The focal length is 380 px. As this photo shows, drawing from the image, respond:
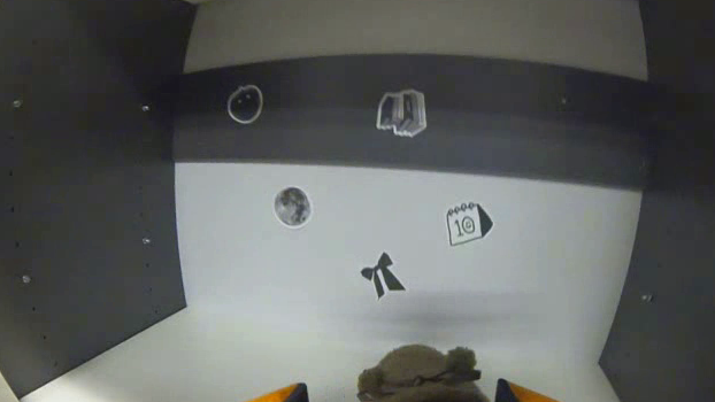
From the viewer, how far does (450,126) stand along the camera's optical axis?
13.35 inches

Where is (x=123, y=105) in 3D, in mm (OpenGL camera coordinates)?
(-260, 126, -331)

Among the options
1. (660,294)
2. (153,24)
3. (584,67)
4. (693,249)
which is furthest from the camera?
(153,24)

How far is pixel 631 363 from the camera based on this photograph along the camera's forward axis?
0.23 metres

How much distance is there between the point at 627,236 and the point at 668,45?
223 millimetres

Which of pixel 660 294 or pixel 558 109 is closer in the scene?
pixel 660 294

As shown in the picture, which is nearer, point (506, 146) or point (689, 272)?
point (689, 272)

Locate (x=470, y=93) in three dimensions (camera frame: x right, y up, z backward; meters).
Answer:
(0.105, 0.120, -0.329)

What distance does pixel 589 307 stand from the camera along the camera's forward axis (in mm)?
317

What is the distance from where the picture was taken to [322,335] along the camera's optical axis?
1.339 ft

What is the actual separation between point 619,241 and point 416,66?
0.944ft

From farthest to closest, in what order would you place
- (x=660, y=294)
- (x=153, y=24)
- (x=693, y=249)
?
1. (x=153, y=24)
2. (x=660, y=294)
3. (x=693, y=249)

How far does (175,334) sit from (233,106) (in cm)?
31.5

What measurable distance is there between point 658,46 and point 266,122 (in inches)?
16.24

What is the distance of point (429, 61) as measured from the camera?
33.6 centimetres

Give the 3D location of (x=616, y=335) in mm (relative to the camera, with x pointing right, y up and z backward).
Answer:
(261, -150, -279)

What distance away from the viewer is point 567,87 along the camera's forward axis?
0.30 meters

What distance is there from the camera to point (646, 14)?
23.4 centimetres

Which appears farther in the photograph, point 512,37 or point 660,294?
point 512,37

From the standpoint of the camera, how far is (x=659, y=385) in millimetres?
171

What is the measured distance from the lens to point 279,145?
0.39 meters

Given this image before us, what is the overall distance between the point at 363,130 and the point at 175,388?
13.50 inches

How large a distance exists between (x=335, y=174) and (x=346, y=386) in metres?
0.24
